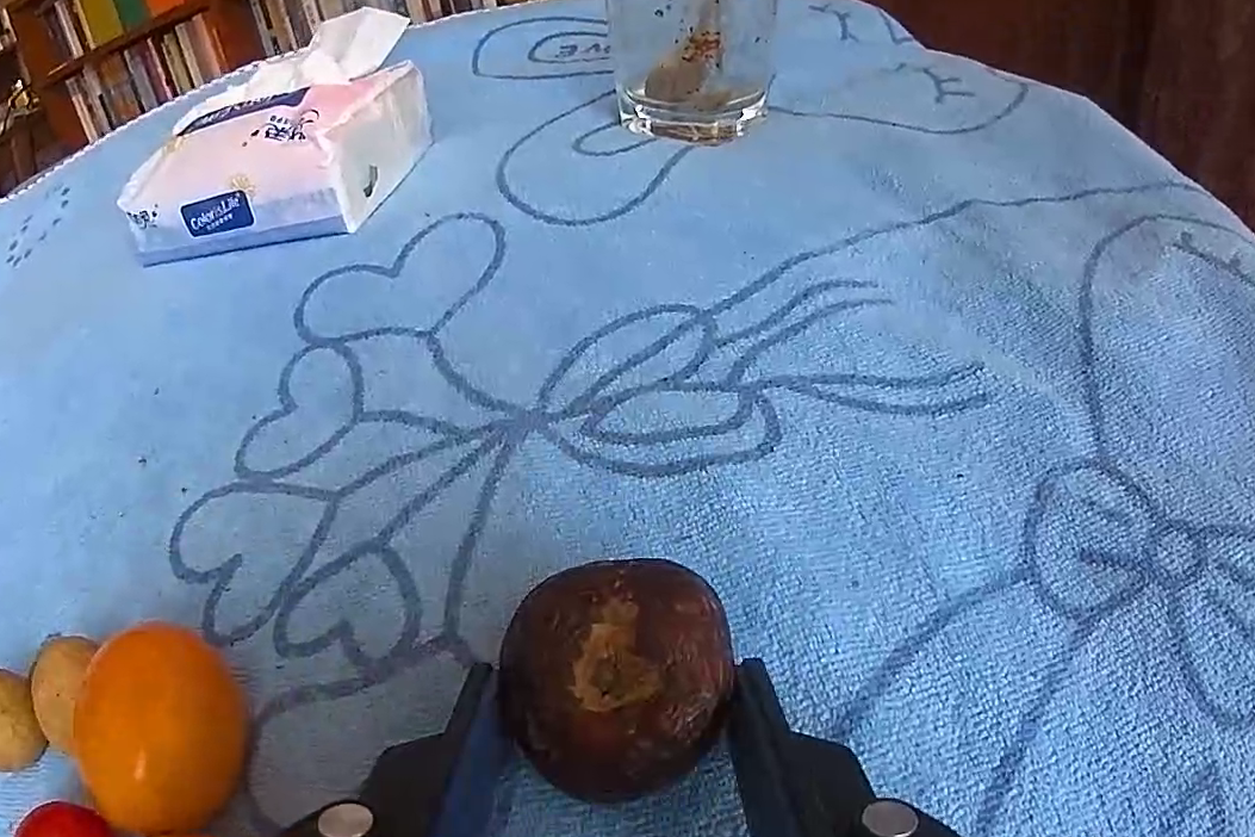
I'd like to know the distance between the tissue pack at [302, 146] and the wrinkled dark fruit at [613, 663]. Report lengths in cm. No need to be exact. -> 23 centimeters
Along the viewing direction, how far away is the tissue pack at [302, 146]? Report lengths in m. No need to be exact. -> 0.24 meters
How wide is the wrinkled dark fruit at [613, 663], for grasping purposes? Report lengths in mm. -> 38 millimeters
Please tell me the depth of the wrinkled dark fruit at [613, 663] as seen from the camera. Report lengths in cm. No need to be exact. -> 11 centimeters
